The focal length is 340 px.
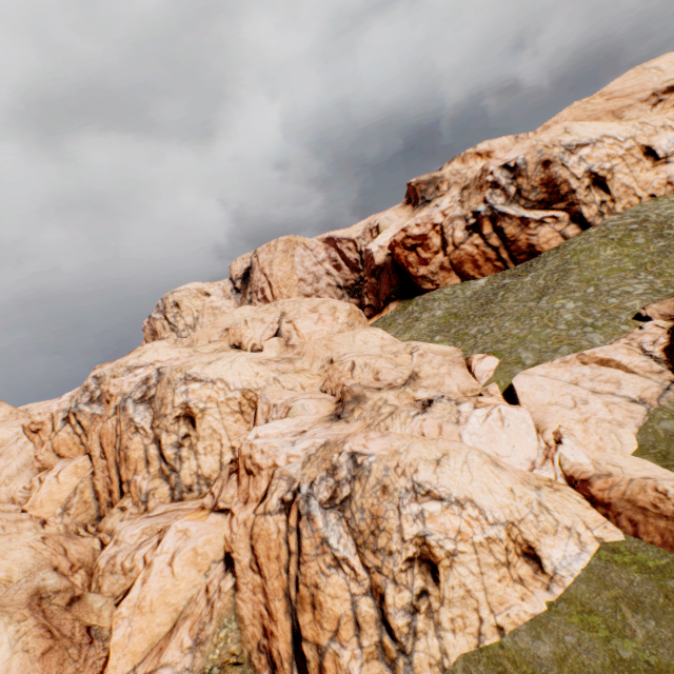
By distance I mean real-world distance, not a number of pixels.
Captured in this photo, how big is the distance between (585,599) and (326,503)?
10.4 metres

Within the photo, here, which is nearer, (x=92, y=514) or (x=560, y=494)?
(x=560, y=494)

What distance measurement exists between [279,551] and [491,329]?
27759 mm

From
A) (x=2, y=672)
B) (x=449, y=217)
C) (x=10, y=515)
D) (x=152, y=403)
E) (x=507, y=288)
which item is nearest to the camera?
(x=2, y=672)

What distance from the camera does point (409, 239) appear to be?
53.5 metres

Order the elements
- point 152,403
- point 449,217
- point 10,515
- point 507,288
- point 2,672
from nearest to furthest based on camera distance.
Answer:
point 2,672, point 10,515, point 152,403, point 507,288, point 449,217

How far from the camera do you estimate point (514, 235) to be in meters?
43.9

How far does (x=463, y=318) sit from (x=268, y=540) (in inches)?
1276

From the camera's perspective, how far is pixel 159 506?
29.9 meters

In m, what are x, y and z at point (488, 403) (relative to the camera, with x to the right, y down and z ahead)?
(9.65, 4.27, 21.52)

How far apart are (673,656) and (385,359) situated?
2396 cm

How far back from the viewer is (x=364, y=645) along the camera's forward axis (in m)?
13.0

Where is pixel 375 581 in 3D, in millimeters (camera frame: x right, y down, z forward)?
(1516, 9655, 13289)

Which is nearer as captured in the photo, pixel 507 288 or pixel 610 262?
pixel 610 262

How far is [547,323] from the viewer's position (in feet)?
97.9

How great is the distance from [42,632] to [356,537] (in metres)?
14.8

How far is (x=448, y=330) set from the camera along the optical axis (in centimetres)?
3988

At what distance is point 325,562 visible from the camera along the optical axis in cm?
1421

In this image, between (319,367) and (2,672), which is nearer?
(2,672)

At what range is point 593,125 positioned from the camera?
44656 mm

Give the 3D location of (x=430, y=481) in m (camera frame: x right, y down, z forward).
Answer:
(4.02, 6.25, 14.55)

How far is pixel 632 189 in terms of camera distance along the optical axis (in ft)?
137

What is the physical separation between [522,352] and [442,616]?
825 inches
